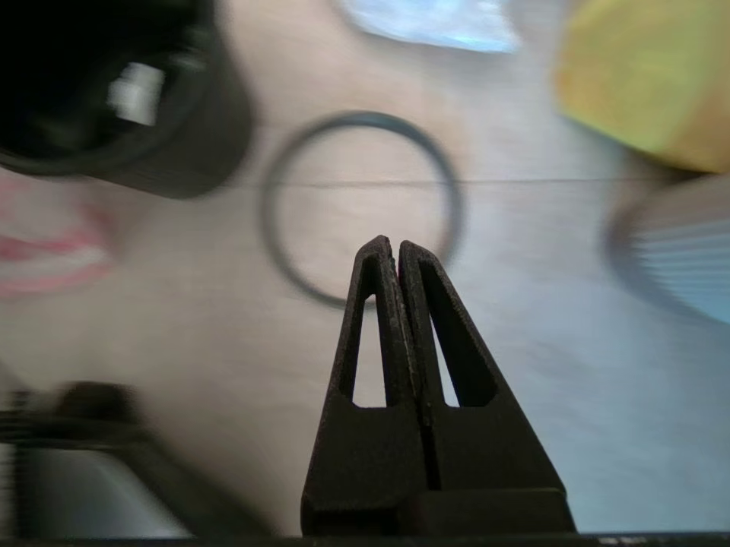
Estimate the distance from the camera to the spot at <709, 337>. Answer in a sentence. The spot at <709, 337> is at a depth of 62.2 centimeters.
From this vantage point, how far off is the spot at <627, 486>? Answer in a sentence. From the lens, the spot at <627, 486> is about 61.9 centimeters away.
Give me the depth of the spot at <315, 109>. Answer in a sentence. Looking through the camera, the spot at <315, 109> is about 63.2 centimeters away.
Is it the spot at <151, 351> or the spot at <696, 245> that's farther from the camera? Answer in a sentence. When the spot at <151, 351> and the spot at <696, 245> are compared by camera distance, the farther is the spot at <151, 351>.
Find the depth of the spot at <58, 286>. Answer in a sentence. The distance from the camera to the spot at <58, 286> comes out to 63.6 centimeters.
